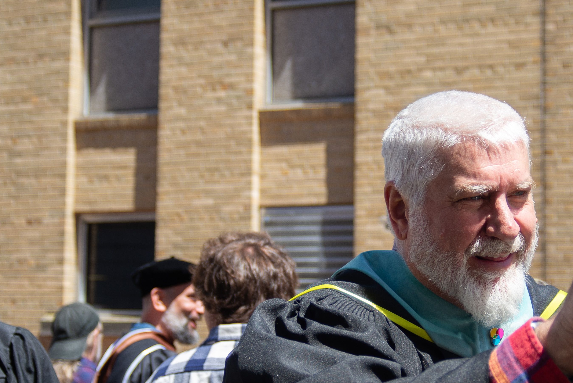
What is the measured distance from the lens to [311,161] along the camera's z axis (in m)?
11.1

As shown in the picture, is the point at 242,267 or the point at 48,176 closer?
the point at 242,267

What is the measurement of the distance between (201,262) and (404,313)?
202 centimetres

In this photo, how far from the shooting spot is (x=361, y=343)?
5.99 feet

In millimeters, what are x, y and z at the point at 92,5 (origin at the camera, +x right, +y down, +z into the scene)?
(-2503, -2411, 12488)

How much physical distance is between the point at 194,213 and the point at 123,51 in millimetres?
2496

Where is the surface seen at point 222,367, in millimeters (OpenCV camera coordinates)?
(-232, 647, 3438)

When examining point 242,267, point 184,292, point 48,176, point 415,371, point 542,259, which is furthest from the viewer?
point 48,176

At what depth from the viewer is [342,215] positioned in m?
10.9

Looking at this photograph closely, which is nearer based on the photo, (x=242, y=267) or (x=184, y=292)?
(x=242, y=267)

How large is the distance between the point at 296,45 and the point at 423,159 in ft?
31.2

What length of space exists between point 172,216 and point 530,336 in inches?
395

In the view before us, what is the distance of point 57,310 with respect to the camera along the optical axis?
10.2 meters

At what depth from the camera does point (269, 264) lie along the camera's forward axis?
12.7 ft

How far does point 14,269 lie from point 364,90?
5023mm

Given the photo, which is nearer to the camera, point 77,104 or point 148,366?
point 148,366

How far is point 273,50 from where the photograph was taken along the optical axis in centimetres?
1160

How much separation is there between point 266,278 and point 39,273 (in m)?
8.71

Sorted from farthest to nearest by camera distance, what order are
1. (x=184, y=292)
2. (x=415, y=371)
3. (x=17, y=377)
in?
1. (x=184, y=292)
2. (x=17, y=377)
3. (x=415, y=371)

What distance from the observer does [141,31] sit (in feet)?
40.2

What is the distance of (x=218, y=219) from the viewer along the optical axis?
1115 cm

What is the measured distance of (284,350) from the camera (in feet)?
5.88

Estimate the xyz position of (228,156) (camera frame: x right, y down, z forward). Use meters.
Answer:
(-0.68, -0.41, 11.22)
